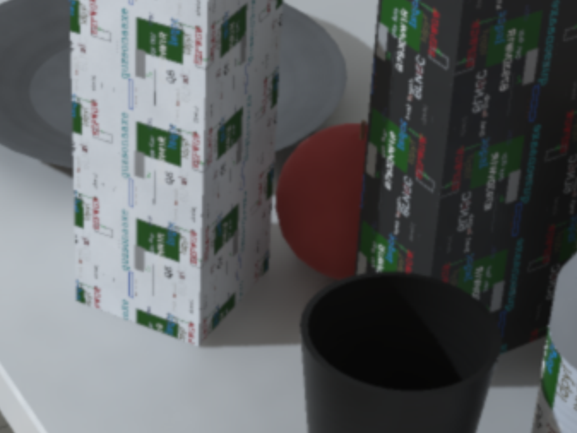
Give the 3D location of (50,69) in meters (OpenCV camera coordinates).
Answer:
(-0.147, -0.091, 1.067)

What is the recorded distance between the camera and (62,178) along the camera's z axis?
3.195ft

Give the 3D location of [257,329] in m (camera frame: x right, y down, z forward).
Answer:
(-0.015, 0.057, 0.871)

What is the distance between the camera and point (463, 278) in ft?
2.677

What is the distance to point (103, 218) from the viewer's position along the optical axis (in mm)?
842

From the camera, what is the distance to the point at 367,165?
2.689 feet

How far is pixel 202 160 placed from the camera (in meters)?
0.794

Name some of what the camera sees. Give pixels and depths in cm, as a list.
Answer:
- box (540, 57): 76.7 cm

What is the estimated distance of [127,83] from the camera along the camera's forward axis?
792 millimetres

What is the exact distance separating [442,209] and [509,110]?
2.08 inches

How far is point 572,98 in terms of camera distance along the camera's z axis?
79.4cm

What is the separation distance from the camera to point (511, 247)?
2.705 feet
